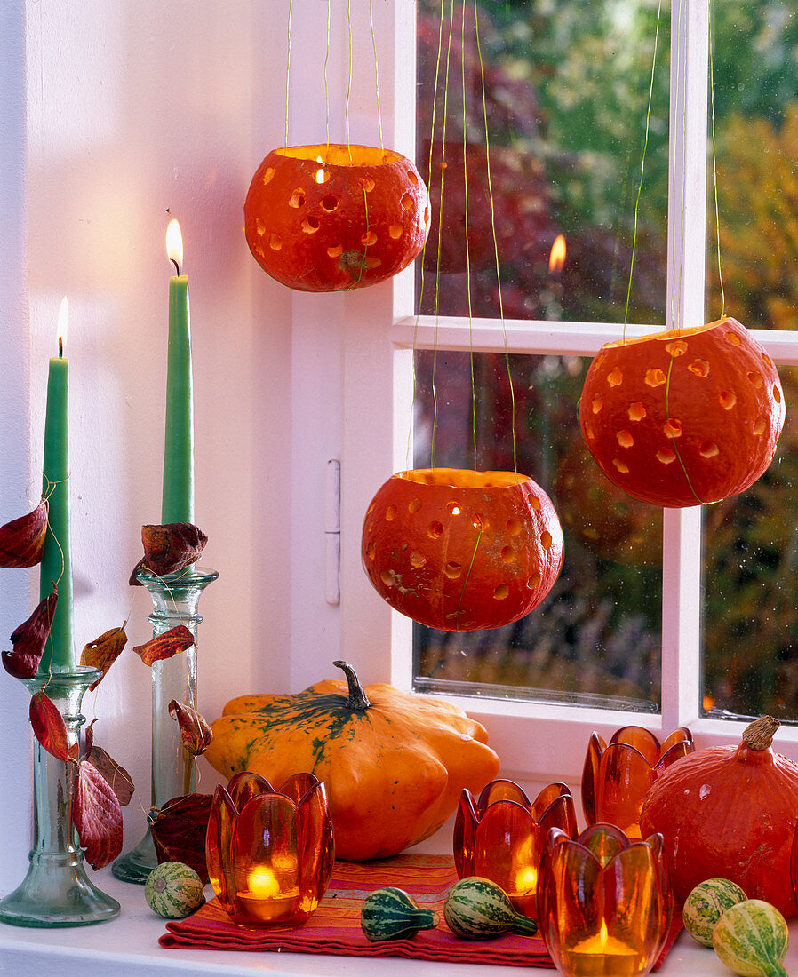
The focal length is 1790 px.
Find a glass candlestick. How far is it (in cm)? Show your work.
Pixel: (164, 690)
Opposite edges: (141, 883), (187, 567)
Size in the image = √((187 − 141)² + (883 − 567)²) = 319 px
True size ≈ 23.3 cm
Distance from the camera = focal length × true size / size in the image = 1790 × 23.3 / 319 = 130.7 cm
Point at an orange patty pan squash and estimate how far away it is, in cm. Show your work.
Pixel: (361, 755)
Opposite edges: (211, 723), (493, 779)
Size in the image = √((493 − 211)² + (779 − 723)²) = 288 px
True size ≈ 21.3 cm
Distance from the camera = focal length × true size / size in the image = 1790 × 21.3 / 288 = 132.4 cm
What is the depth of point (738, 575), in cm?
146.4
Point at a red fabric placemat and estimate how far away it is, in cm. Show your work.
Pixel: (347, 921)
Opposite edges: (166, 925), (679, 921)
Size in the image = √((679 − 166)² + (925 − 921)²) = 513 px
True size ≈ 34.2 cm
Distance from the camera = focal length × true size / size in the image = 1790 × 34.2 / 513 = 119.3 cm
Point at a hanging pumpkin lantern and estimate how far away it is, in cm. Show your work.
Pixel: (682, 412)
Opposite edges: (583, 430), (782, 397)
Size in the image = √((782 − 583)² + (430 − 397)²) = 202 px
True size ≈ 13.7 cm
Distance from the camera = focal length × true size / size in the image = 1790 × 13.7 / 202 = 121.4 cm
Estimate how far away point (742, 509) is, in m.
1.46
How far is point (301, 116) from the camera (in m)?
1.51
